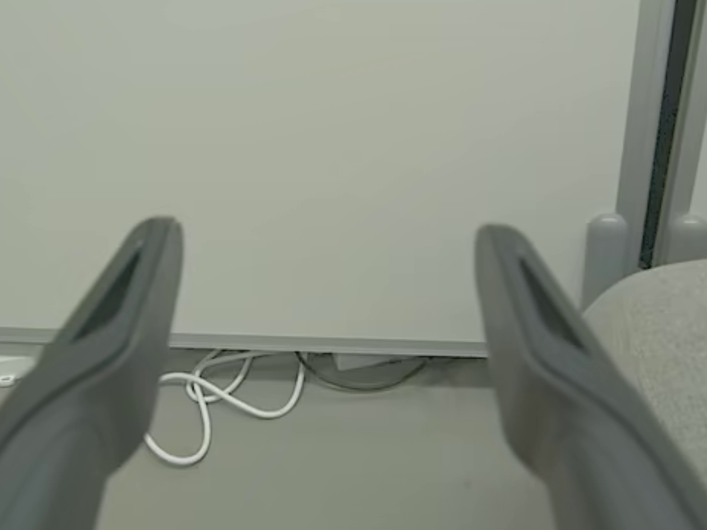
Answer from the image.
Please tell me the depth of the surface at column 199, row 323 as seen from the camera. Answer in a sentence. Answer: Relative to the camera, the surface at column 199, row 323 sits at a depth of 874 millimetres.
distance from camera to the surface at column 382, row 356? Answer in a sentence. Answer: The camera depth at the surface at column 382, row 356 is 944 millimetres.
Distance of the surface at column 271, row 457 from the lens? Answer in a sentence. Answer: The depth of the surface at column 271, row 457 is 822 millimetres.
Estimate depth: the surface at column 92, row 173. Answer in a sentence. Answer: Measured from the camera, the surface at column 92, row 173 is 791 millimetres away.
